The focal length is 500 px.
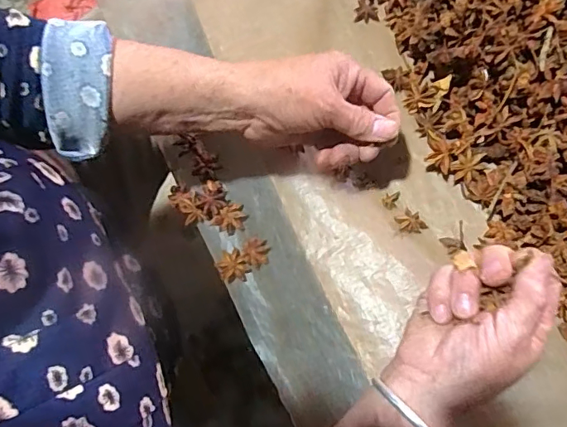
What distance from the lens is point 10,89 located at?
323 millimetres

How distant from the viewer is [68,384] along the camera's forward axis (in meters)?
0.243

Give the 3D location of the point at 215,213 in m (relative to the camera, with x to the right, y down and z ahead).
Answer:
(-0.058, 0.000, 0.430)

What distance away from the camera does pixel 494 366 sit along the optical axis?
273 mm

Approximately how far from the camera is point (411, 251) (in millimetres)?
392

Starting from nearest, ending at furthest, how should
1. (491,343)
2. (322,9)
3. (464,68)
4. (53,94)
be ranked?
(491,343) → (53,94) → (464,68) → (322,9)

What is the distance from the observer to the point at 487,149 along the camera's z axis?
16.14 inches

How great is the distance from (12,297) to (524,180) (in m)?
0.351

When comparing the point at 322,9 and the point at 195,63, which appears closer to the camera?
the point at 195,63

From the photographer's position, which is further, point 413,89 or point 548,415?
point 413,89

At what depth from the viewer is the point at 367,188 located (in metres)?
0.419

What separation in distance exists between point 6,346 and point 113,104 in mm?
167

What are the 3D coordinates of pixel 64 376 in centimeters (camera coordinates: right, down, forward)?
(-10.5, 7.8, 24.3)

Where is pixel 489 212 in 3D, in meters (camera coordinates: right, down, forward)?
(0.170, -0.001, 0.401)

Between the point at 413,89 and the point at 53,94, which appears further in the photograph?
the point at 413,89

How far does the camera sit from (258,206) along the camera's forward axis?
0.436 metres

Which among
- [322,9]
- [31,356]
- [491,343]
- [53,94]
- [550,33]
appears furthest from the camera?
[322,9]

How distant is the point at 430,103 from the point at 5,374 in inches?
14.33

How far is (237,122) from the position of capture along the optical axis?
347 millimetres

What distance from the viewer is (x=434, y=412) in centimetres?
28.7

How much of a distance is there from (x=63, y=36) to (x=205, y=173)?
0.164 meters

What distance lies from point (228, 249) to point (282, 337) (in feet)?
0.299

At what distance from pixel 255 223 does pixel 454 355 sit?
8.33 inches
